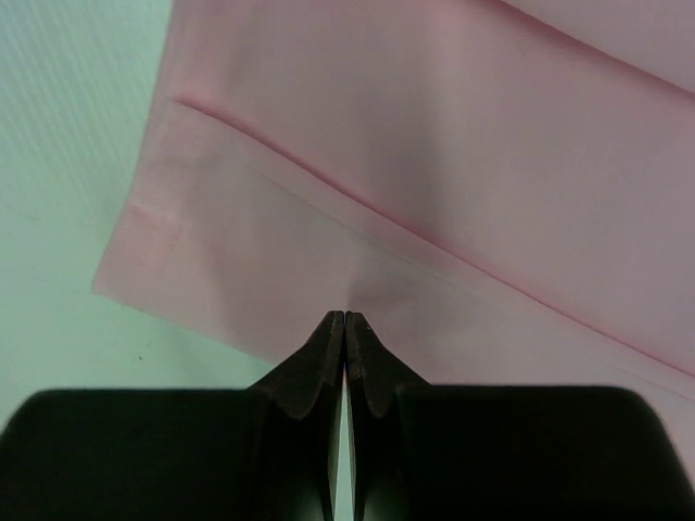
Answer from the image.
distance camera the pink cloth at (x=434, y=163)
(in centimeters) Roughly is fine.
15 centimeters
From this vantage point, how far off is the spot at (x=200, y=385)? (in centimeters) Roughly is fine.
20 centimeters
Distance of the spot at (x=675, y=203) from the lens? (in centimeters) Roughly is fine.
15 centimeters
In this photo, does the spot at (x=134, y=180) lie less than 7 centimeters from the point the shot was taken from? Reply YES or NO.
NO
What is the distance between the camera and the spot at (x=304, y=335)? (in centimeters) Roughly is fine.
18 centimeters
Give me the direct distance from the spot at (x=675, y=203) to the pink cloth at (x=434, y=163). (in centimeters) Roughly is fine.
8 centimeters
